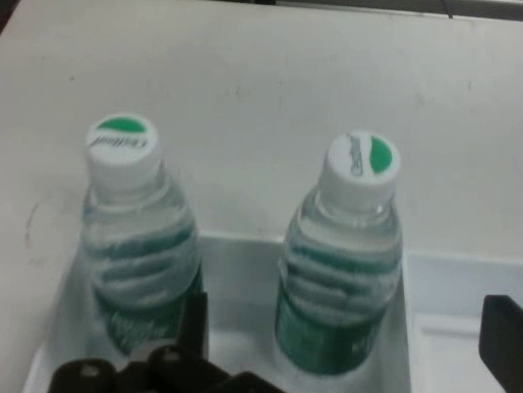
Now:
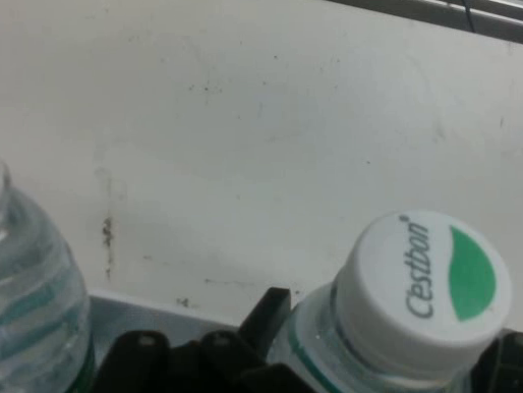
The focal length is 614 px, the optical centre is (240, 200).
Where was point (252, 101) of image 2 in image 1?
[273, 97]
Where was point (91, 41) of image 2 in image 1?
[145, 69]
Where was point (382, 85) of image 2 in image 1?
[372, 70]
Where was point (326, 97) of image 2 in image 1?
[329, 86]
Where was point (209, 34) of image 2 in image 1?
[233, 50]
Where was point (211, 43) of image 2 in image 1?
[235, 57]
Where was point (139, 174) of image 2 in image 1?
[199, 162]
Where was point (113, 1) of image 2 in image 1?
[156, 35]
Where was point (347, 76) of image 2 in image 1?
[344, 68]
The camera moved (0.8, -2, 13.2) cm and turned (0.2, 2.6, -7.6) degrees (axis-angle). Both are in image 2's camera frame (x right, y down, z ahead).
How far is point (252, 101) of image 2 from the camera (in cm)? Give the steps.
Same point in image 1: (273, 97)
Lens distortion: small
Corrected for the turn = (273, 97) rotated by (-0.2, -2.6, 7.6) degrees = (258, 103)
Parallax in x = 258 - 252 = 6 px, too small to triangulate
Depth: about 41.8 cm
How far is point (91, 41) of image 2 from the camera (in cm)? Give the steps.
Same point in image 1: (145, 69)
Lens distortion: small
Corrected for the turn = (145, 69) rotated by (-0.2, -2.6, 7.6) degrees = (135, 57)
Parallax in x = 135 - 91 = 44 px
Pixels from centre = 135 - 240 = -105 px
Depth = (focal length * move right - pixels from centre * move ahead) / parallax = (614 * 0.8 - (-105) * 13.2) / 44 = (491.2 - (-1386)) / 44 = 1877.2 / 44 = 42.7 cm
